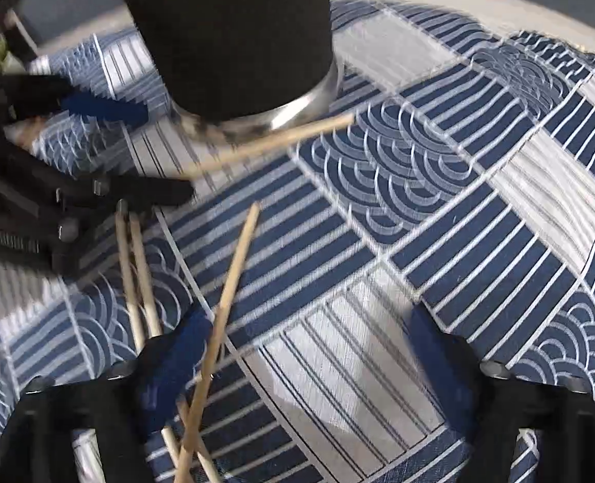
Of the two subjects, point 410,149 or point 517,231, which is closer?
point 517,231

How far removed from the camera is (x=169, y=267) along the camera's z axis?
14.1cm

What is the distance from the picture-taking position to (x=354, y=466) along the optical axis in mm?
101

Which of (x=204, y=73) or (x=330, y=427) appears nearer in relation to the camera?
(x=330, y=427)

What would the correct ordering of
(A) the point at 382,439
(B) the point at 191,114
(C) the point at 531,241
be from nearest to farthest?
1. (A) the point at 382,439
2. (C) the point at 531,241
3. (B) the point at 191,114

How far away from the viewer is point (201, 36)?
10.9 centimetres

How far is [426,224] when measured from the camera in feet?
0.445

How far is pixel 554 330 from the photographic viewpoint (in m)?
0.108

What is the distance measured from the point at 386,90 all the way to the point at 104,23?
1.332 feet

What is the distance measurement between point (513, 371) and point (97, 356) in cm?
19.2

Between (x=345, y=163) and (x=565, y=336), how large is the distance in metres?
0.142

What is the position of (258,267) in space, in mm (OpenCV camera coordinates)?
(-17, 11, 137)

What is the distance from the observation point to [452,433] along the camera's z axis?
100 mm

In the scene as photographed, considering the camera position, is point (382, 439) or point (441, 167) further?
point (441, 167)

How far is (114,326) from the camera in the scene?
0.132 metres

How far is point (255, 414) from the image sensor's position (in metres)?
0.113

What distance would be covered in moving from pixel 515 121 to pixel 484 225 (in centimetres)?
8.2

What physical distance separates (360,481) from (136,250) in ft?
0.479

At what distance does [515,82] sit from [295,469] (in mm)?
263

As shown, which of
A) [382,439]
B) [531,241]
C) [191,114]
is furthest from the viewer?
[191,114]

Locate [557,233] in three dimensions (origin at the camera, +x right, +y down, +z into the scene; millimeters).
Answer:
(135, -2, 124)

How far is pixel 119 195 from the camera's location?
0.110 m

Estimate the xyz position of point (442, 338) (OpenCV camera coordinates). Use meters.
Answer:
(0.044, 0.030, 0.088)
